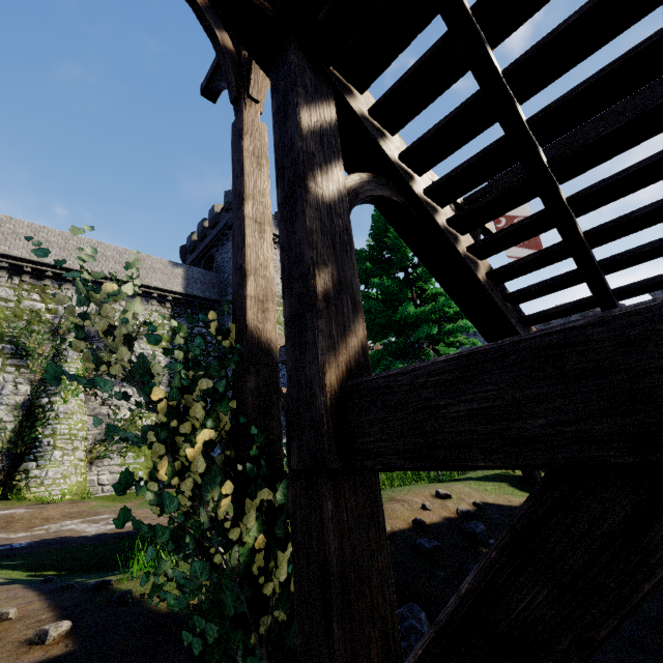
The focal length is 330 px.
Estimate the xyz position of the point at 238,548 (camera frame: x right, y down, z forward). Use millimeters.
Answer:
(-576, 1348, 2059)

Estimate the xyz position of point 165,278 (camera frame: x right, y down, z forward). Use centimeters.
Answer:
(-1262, -405, 2516)

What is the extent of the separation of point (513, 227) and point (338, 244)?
2013mm

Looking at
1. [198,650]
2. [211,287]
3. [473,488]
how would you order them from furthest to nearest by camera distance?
[211,287]
[473,488]
[198,650]

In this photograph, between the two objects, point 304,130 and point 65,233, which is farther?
point 65,233

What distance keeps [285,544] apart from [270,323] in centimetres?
181

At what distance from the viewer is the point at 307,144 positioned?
201 centimetres

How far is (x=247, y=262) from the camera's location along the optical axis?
3.12 metres

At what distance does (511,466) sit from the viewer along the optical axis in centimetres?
100

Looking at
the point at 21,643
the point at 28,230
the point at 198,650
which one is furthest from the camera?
the point at 28,230

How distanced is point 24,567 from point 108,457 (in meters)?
14.7

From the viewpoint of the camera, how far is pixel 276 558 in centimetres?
223

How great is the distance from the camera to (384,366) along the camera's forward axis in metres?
9.66

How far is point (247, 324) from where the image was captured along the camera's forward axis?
115 inches

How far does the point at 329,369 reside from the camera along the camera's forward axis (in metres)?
1.57

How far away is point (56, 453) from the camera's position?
17.6 meters

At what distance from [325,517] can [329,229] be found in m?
1.47

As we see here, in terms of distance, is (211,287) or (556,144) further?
(211,287)

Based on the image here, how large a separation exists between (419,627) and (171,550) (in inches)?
72.4

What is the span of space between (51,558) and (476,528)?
9.59 m

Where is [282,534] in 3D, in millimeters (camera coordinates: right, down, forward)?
(-346, 1422, 2328)

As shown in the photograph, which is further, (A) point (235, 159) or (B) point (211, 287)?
(B) point (211, 287)

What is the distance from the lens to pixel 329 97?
2387 millimetres
